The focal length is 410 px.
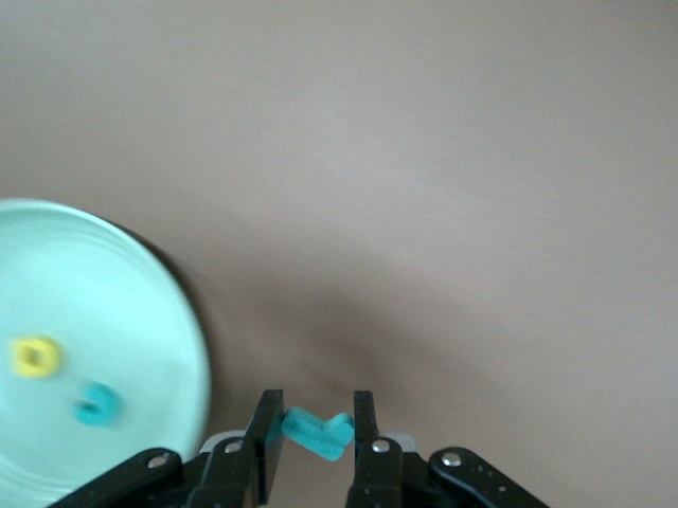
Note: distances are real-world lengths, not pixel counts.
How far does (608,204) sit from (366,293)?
15.0cm

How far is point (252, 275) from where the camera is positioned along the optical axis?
0.250 m

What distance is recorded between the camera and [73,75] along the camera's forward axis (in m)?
0.247

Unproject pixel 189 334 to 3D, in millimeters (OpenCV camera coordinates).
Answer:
(-88, 44, 236)

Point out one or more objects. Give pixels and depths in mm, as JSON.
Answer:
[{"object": "green plate", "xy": [95, 318], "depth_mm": 252}]

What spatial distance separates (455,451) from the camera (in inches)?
4.32

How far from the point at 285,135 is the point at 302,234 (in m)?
0.059

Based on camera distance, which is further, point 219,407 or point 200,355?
point 219,407

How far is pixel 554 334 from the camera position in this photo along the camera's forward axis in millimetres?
244

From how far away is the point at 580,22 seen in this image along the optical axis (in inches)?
9.07

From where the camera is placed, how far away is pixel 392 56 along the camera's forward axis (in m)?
0.237

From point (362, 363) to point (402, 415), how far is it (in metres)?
0.040

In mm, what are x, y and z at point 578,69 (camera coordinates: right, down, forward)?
(135, -108, 232)

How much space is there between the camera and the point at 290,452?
0.257 metres

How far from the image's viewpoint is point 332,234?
0.808ft

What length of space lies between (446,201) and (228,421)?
0.191 m
